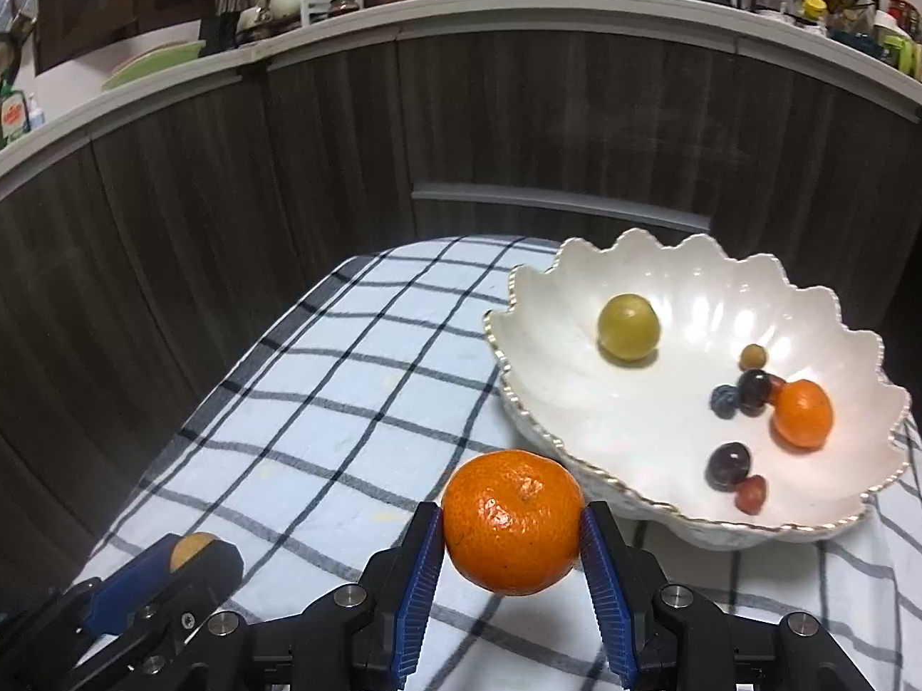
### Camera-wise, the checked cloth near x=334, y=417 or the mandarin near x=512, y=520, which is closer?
mandarin

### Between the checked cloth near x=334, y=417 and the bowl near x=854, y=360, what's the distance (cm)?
38.0

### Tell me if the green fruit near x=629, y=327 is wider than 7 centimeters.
no

